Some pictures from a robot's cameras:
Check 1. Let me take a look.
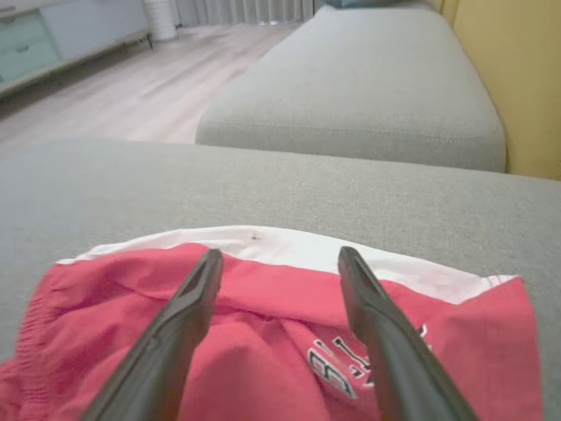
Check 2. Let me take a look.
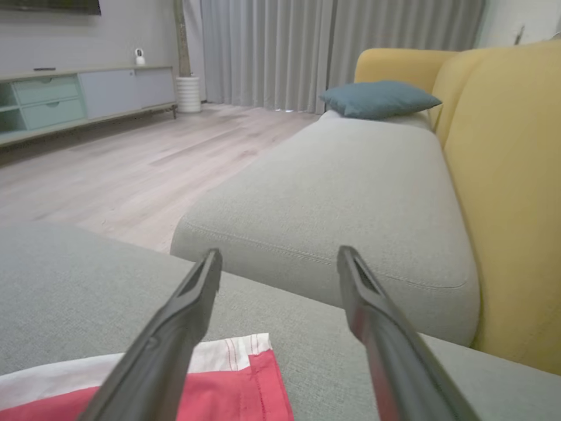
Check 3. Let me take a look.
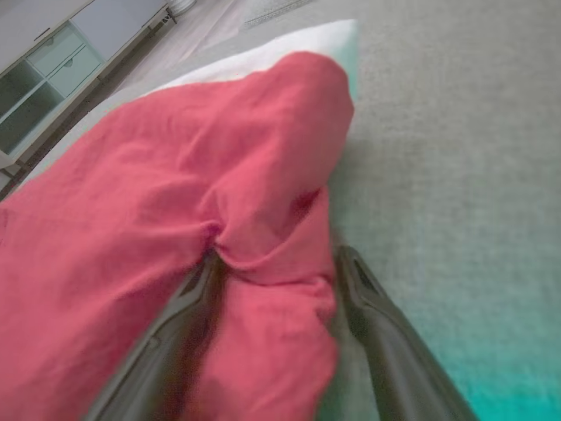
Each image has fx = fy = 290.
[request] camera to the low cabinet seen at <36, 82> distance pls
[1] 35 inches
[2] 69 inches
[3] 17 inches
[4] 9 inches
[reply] 2
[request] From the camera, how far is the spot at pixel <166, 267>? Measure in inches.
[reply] 4 inches
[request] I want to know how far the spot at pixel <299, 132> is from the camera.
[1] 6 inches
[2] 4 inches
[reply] 2
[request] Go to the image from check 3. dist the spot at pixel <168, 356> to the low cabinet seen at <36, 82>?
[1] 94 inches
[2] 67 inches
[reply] 1
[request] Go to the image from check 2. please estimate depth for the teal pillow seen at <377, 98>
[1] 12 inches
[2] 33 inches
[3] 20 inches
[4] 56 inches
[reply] 4
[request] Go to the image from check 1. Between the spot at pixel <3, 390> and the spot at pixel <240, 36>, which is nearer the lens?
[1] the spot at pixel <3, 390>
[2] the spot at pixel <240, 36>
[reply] 1
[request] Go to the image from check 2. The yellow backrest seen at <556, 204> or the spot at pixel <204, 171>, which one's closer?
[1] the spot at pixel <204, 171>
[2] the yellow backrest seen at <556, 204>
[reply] 2
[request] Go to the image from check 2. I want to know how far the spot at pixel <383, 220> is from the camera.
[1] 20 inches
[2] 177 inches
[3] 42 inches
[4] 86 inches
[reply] 1
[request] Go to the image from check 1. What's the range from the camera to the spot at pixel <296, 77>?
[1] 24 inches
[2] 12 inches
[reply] 1
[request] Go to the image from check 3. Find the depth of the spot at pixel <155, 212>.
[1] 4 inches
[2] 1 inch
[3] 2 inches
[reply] 1
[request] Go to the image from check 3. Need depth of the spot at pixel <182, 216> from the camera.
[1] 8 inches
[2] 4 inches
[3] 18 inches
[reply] 2
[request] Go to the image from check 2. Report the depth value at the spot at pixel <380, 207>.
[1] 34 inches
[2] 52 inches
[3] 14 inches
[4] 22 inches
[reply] 4
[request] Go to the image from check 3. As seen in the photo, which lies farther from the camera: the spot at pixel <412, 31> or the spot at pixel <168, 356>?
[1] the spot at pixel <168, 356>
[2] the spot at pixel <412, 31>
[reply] 2
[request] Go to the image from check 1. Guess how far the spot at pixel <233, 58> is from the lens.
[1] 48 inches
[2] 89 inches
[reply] 2
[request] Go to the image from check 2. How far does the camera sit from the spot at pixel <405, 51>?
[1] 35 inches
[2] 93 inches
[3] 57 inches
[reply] 2
